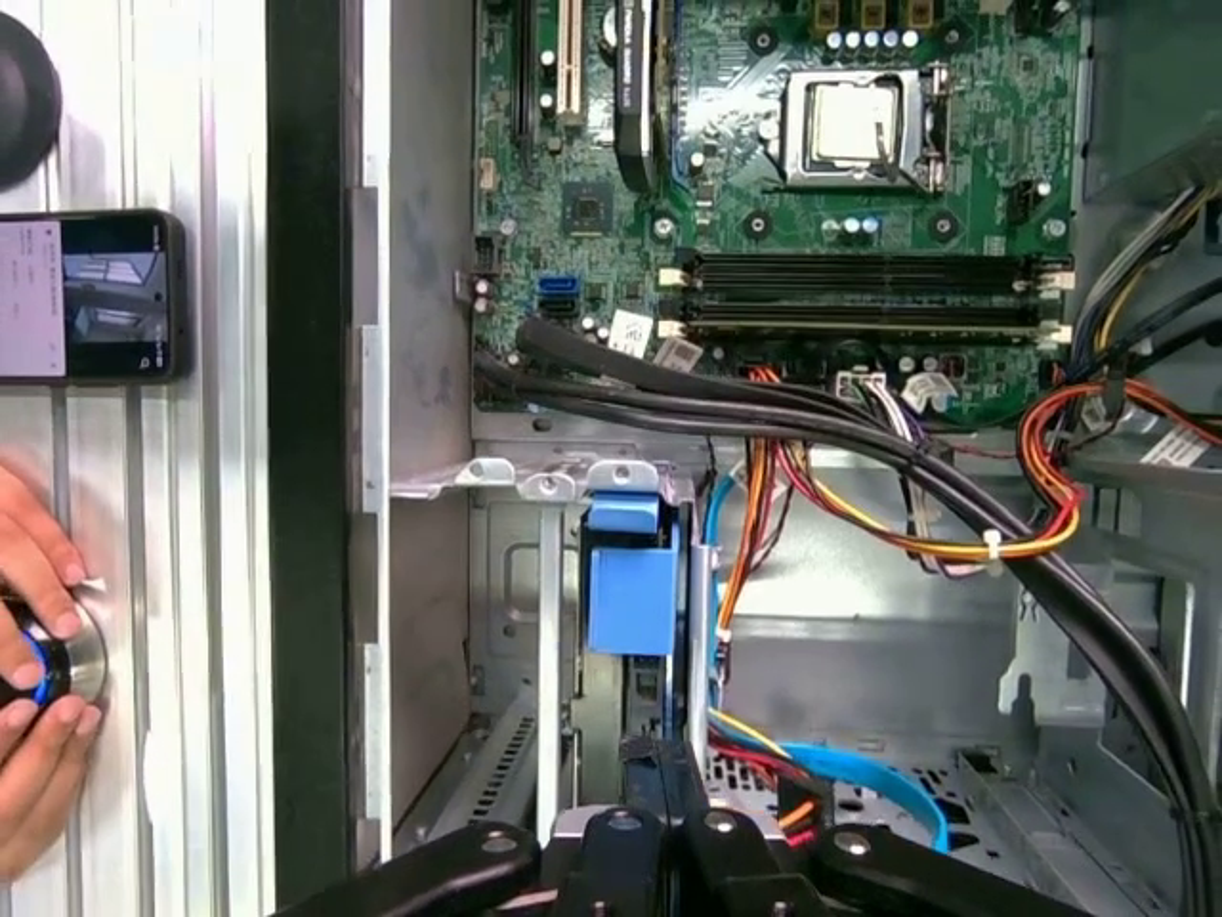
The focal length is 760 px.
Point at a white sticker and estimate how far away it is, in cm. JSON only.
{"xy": [631, 329], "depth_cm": 25.2}
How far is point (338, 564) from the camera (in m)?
0.175
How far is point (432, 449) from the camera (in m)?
0.284
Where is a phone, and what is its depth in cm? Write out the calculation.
Pixel: (90, 281)
Endpoints: (94, 213), (94, 383)
Size in the image = 383 - 213 = 170 px
Actual size ≈ 7.8 cm
Depth = focal length · actual size / size in the image = 760 · 7.8 / 170 = 34.9 cm
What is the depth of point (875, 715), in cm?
33.8
